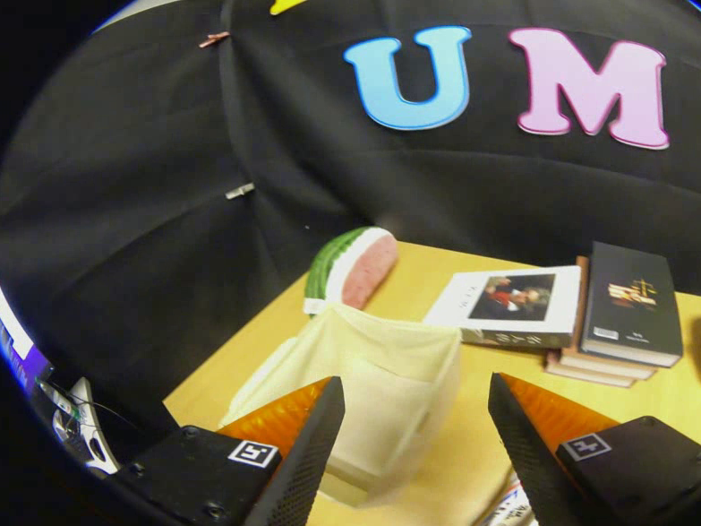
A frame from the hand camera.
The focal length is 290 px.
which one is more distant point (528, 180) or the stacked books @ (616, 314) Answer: My answer is point (528, 180).
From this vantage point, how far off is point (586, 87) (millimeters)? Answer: That's 355 mm.
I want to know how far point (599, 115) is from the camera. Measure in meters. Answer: It's roughly 0.379 m from the lens.
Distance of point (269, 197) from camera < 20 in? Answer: No.
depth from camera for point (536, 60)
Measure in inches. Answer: It's roughly 15.1 in from the lens.
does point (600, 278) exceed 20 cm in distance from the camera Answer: Yes.
